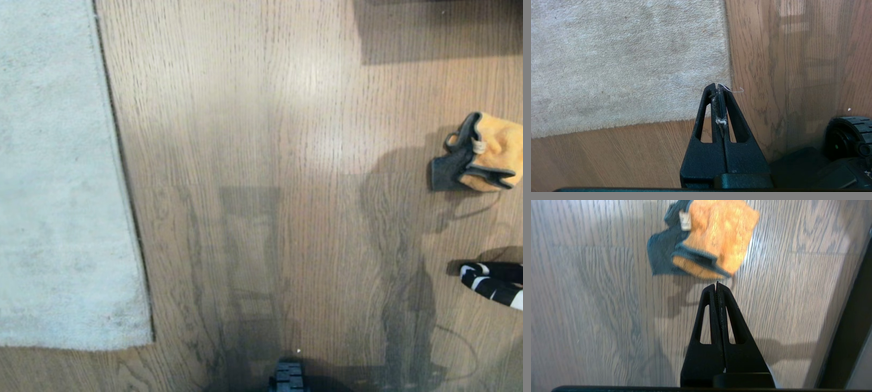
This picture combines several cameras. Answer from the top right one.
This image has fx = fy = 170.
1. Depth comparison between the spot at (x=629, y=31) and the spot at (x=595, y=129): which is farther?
Of the spot at (x=629, y=31) and the spot at (x=595, y=129), the more remote from the camera is the spot at (x=595, y=129).
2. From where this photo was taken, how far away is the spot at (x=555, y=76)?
The camera sees the spot at (x=555, y=76) at a depth of 45 centimeters.
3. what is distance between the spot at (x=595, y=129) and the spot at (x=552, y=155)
From the spot at (x=595, y=129) to the spot at (x=552, y=155) it is 21 centimeters.
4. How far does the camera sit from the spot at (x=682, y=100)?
Along the camera's viewing axis, the spot at (x=682, y=100) is 46 centimeters out.
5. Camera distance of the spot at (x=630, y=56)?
From the lens, the spot at (x=630, y=56) is about 42 centimeters away.
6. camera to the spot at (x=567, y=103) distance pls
The spot at (x=567, y=103) appears at a camera distance of 48 centimeters.
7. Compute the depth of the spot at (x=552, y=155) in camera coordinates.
Looking through the camera, the spot at (x=552, y=155) is about 58 centimeters away.
